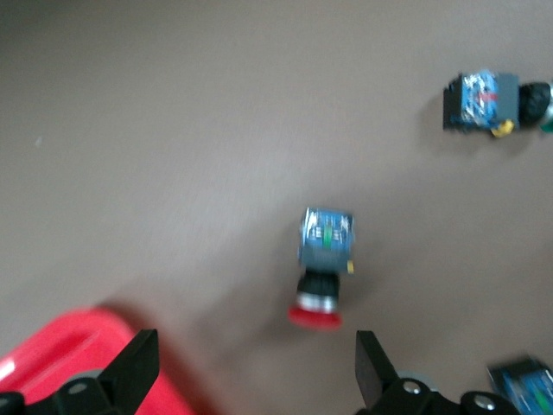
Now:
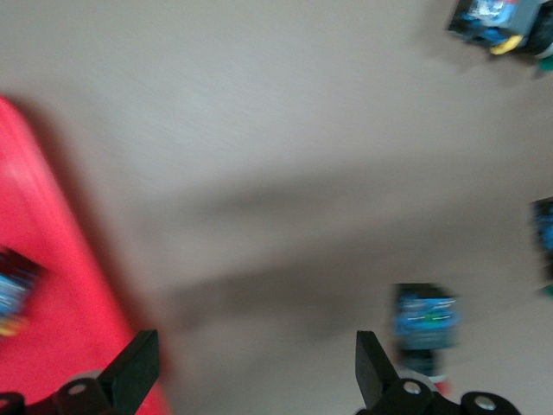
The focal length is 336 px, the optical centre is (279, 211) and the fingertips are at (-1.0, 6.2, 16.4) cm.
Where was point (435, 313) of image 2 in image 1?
[541, 394]
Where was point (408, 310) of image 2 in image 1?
[515, 394]
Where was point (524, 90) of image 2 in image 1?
[534, 152]
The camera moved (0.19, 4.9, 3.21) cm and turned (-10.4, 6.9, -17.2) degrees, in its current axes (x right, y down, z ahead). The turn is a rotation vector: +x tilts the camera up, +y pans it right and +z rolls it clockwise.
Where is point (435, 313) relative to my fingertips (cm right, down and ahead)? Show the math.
In image 1: (541, 394)
Lens distortion: small
Without the rotation = (541, 394) rotated by (10.4, -6.9, 17.2) degrees = (417, 364)
Parallax in y = 364 - 313 = 51 px
Pixels from centre = 364 - 211 = 153 px
Depth = (focal length * move down - pixels from centre * move ahead) / parallax = (336 * 4.9 - 153 * 3.21) / 51 = (1646.4 - 491.13) / 51 = 1155.27 / 51 = 22.7 cm
Right of the camera: about 10.7 cm
Down from the camera: about 7.0 cm
Offset = (right, down, depth) - fingertips = (10.7, 7.0, 22.7) - (-1.0, 6.2, 16.4) = (11.7, 0.8, 6.3) cm
If I closed now, would that point be between the fingertips? no
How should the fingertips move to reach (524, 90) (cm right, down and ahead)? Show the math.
In image 1: (534, 152)
Lens distortion: small
Without the rotation = (534, 152) rotated by (10.4, -6.9, 17.2) degrees = (496, 165)
Parallax in y = 165 - 90 = 75 px
Pixels from centre = 165 - 211 = -46 px
Depth = (focal length * move down - pixels from centre * move ahead) / parallax = (336 * 4.9 - (-46) * 3.21) / 75 = (1646.4 - (-147.66)) / 75 = 1794.06 / 75 = 23.9 cm
Right of the camera: about 17.6 cm
Down from the camera: about -8.7 cm
Offset = (right, down, depth) - fingertips = (17.6, -8.7, 23.9) - (-1.0, 6.2, 16.4) = (18.6, -14.9, 7.5) cm
If I closed now, would that point be between the fingertips? no
